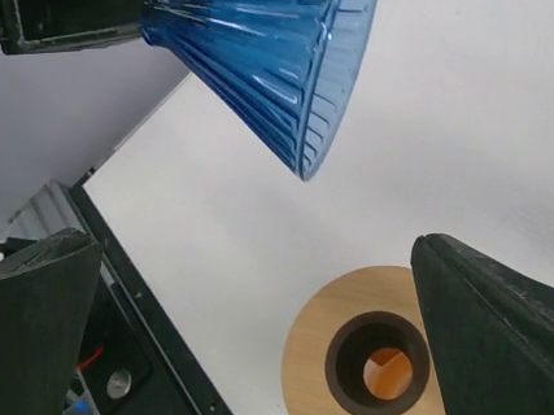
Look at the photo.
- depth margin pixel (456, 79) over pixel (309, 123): 39.1 cm
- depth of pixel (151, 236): 67.5 cm
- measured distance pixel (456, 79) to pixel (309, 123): 44.0 cm
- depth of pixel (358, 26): 17.4 cm
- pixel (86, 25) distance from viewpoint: 24.0 cm
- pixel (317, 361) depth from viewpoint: 34.1 cm
